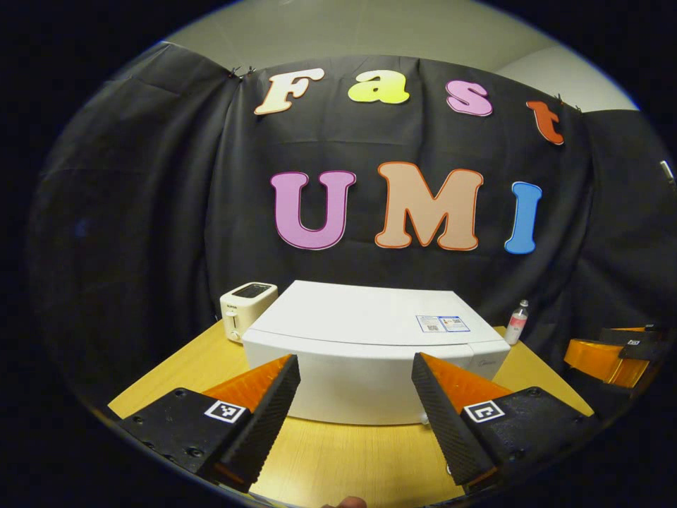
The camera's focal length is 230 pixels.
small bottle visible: 1
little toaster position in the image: [246, 307]
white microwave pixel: [371, 346]
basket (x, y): Basket not visible
